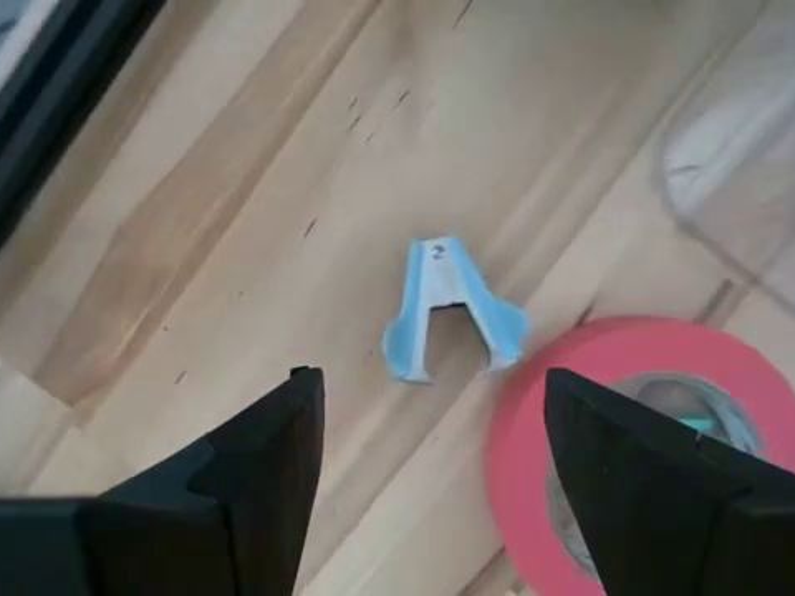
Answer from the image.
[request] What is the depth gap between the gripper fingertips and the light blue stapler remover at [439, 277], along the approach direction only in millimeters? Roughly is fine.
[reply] ~86 mm
